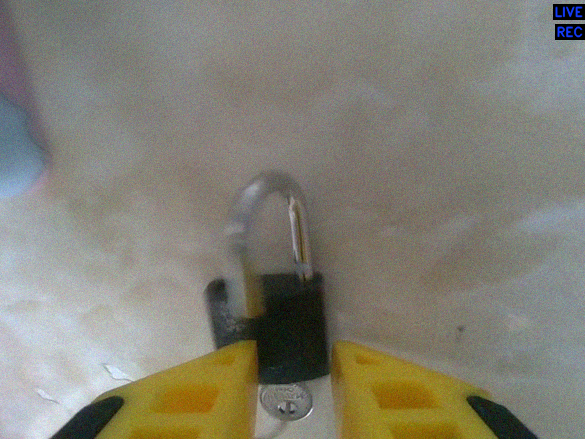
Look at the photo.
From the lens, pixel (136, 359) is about 13.3 cm away.
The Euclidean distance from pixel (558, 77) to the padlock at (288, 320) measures 7.9 cm.
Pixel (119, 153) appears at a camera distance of 10.6 cm.
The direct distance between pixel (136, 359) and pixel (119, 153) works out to 7.7 cm.
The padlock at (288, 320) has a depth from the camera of 9.3 cm.
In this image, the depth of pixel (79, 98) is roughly 10.5 cm.
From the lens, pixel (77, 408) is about 15.6 cm away.
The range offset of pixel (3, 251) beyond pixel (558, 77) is 7.0 cm.
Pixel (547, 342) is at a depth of 8.5 cm.
